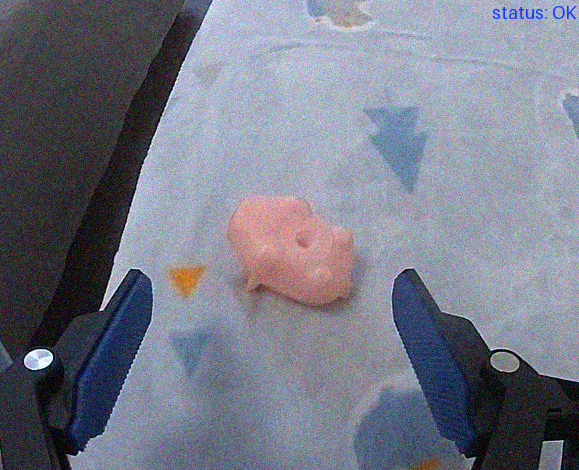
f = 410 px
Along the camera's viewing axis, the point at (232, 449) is 5.1 in out.
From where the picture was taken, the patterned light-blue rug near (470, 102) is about 8.4 in away.
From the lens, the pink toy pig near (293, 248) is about 5.5 in away.
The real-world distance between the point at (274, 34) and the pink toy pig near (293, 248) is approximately 6.7 in.
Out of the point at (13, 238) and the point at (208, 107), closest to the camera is the point at (208, 107).
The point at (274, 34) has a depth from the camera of 9.6 in.
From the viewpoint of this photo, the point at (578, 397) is 2.7 in away.
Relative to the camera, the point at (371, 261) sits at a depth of 6.5 in.
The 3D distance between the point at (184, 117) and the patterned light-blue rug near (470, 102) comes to 6.4 in.
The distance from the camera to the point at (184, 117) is 8.1 in.
